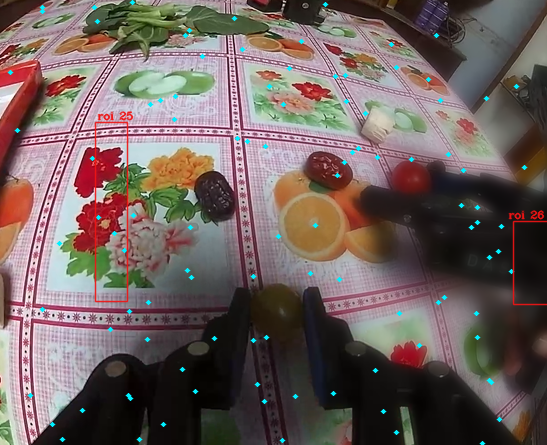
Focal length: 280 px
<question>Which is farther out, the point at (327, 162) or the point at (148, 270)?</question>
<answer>The point at (327, 162)</answer>
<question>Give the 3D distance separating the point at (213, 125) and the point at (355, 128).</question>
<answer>5.0 in</answer>
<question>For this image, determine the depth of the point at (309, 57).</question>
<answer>11.4 in</answer>
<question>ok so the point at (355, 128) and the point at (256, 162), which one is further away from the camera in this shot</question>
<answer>The point at (355, 128)</answer>
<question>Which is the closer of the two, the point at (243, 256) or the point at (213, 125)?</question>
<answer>The point at (243, 256)</answer>
